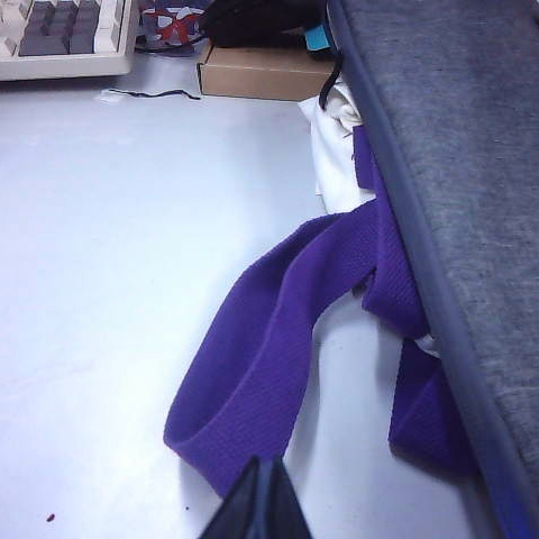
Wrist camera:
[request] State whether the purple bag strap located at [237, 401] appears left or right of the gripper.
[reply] Hmm, left.
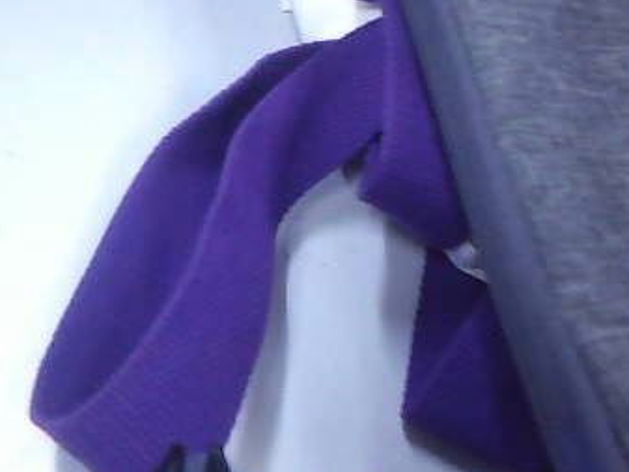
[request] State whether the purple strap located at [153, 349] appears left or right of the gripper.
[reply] Hmm, left.
